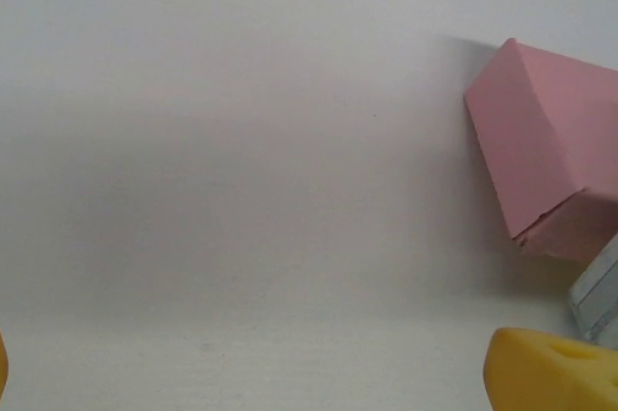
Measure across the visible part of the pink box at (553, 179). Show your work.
Actual span ≈ 10.1 cm
Edges: (553, 53), (553, 255)
Span in the image = 255 - 53 = 202 px
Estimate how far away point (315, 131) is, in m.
0.248
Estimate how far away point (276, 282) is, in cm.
22.1
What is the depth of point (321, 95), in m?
0.254
